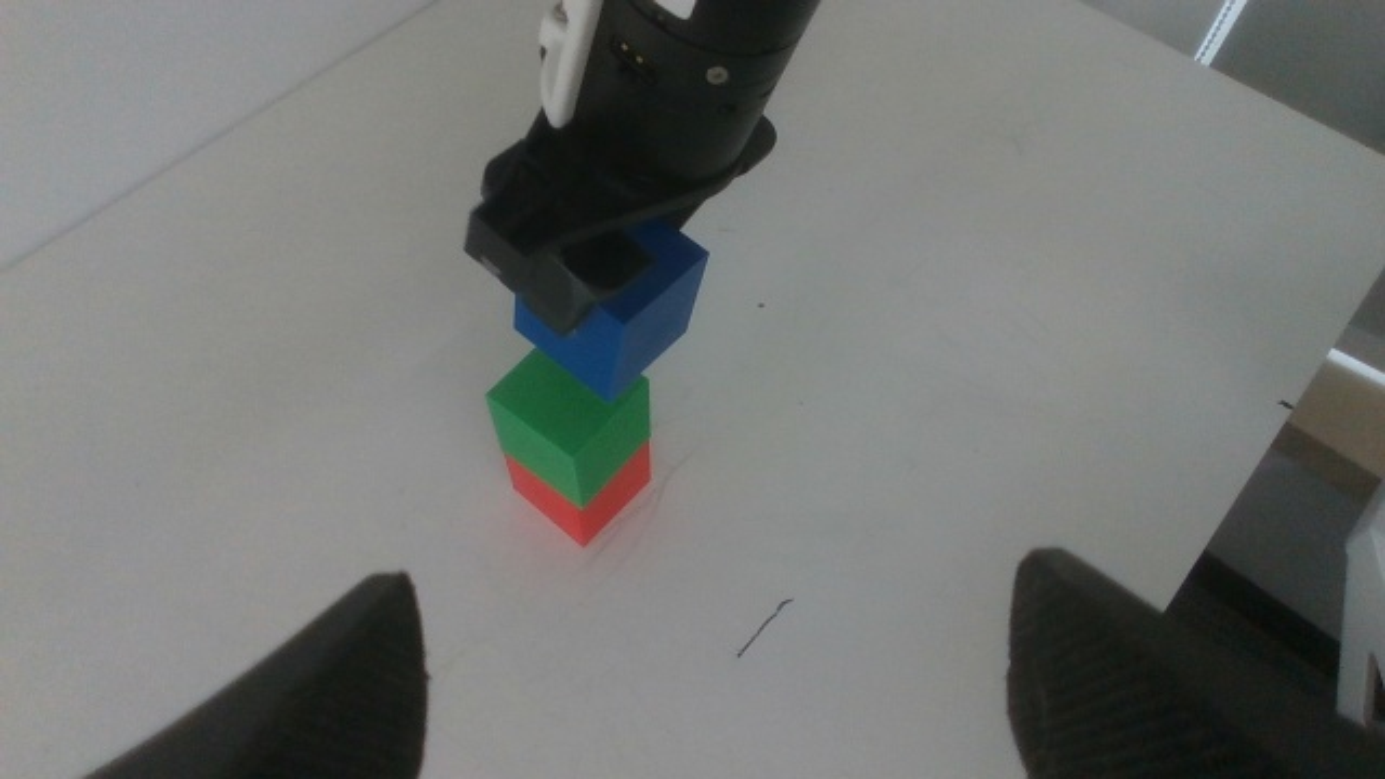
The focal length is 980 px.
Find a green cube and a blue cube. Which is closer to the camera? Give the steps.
Green cube: pixel (570, 433), depth ≈ 41.0 cm
Blue cube: pixel (632, 325), depth ≈ 33.5 cm
Compare the depths: 33.5 < 41.0
Closer to the camera: blue cube
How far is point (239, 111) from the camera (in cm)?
62.2
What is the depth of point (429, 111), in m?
0.677
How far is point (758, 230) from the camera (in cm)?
61.1
